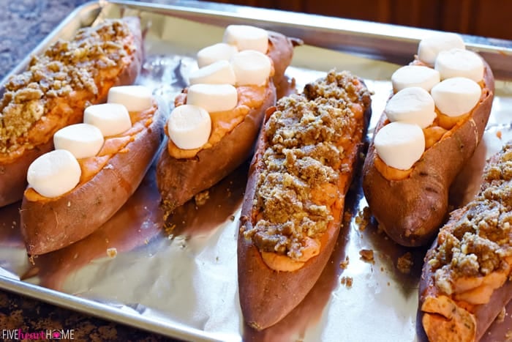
Query: I'd like to know the distance between the white marshmallow at <54, 173> and the spot at pixel <446, 250>. I need it in inches. Round it. Say it as you would aloud.
Result: Eight inches.
Query: is the camera less than 30 inches away from the sweet potato skin at <270, 282>
Result: Yes.
Query: What is the depth value of the white marshmallow at <54, 173>? I need it in inches. Round it. Say it as you would aloud.
Result: Nineteen inches.
Query: The orange sweet potato filling at <321, 198> is how far from the camera? I need it in inches. Round it. Say it as you would aloud.
Result: Eighteen inches.
Query: Check whether the distance from the camera to the spot at pixel <446, 250> exceeds 8.2 inches.
Result: Yes.
Query: Which is the far one, the spot at pixel <123, 58> or the spot at pixel <345, 122>?
Result: The spot at pixel <123, 58>.
